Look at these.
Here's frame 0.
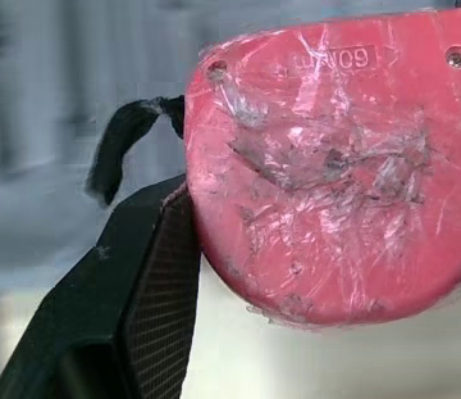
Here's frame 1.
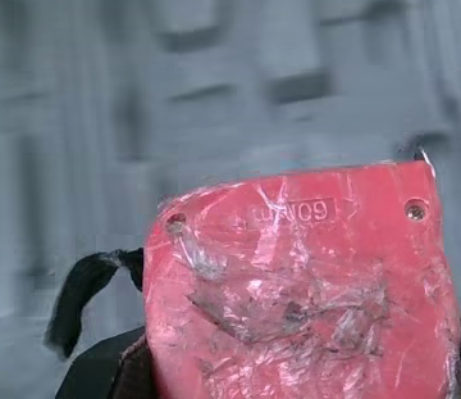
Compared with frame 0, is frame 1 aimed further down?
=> no
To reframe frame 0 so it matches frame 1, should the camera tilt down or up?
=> up
